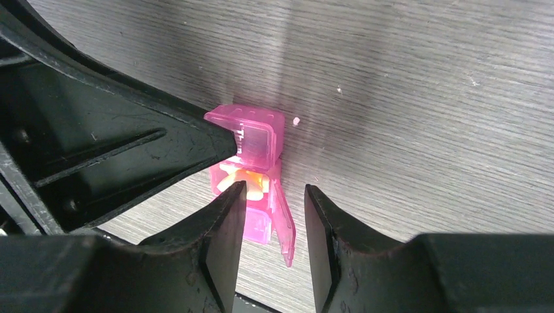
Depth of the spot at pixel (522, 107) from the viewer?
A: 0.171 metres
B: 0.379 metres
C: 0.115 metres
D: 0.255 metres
C: 0.115 metres
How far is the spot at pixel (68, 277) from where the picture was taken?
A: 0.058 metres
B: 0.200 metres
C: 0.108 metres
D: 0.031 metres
D: 0.031 metres
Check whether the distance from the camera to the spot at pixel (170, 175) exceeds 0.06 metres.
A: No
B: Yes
B: Yes
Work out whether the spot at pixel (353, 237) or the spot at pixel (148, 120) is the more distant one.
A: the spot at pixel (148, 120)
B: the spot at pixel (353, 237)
A: the spot at pixel (148, 120)
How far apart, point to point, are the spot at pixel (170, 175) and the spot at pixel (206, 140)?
0.023 metres
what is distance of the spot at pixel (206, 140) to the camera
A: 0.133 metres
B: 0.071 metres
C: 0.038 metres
A: 0.133 metres
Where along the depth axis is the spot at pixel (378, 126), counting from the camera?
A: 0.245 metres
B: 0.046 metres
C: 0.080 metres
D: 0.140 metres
D: 0.140 metres
